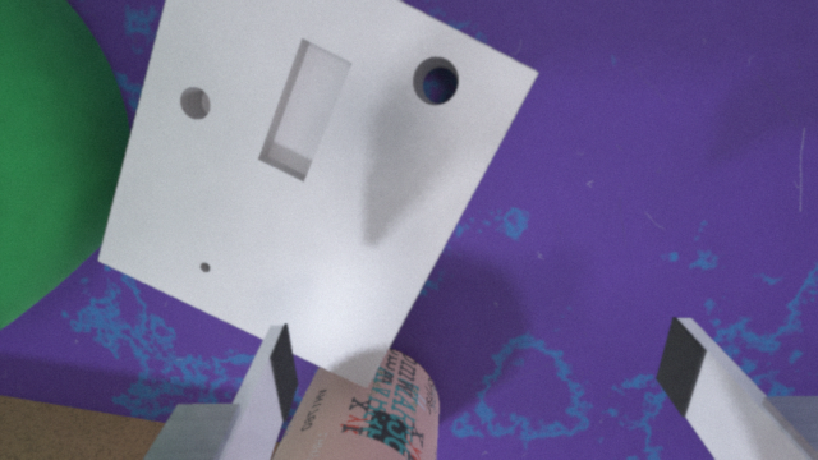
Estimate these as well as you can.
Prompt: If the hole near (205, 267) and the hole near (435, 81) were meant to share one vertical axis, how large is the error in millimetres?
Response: 120 mm.

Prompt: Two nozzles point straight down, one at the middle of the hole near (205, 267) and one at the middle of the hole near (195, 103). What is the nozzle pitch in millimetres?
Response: 66 mm.

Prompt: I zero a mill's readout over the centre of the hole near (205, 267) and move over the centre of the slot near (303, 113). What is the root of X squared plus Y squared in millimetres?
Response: 78 mm.

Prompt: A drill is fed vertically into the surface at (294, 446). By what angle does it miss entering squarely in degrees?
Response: 90°.

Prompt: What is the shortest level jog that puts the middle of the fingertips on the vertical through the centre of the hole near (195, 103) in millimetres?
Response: 126 mm.

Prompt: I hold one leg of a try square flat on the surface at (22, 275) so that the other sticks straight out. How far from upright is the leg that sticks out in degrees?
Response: 82°.

